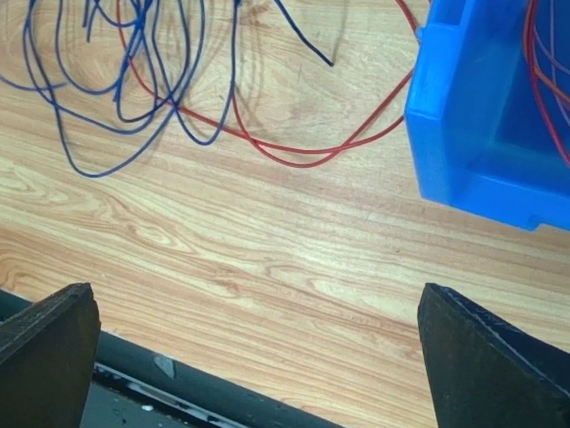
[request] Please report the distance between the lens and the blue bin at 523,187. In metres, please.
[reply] I'd say 0.222 metres.
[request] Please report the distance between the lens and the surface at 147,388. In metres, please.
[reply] I'd say 0.420 metres.
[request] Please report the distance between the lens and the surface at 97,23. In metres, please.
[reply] I'd say 0.358 metres.
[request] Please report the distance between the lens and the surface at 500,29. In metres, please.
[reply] I'd say 0.212 metres.
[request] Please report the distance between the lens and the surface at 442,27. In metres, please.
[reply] I'd say 0.171 metres.
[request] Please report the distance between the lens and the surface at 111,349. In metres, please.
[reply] I'd say 0.424 metres.
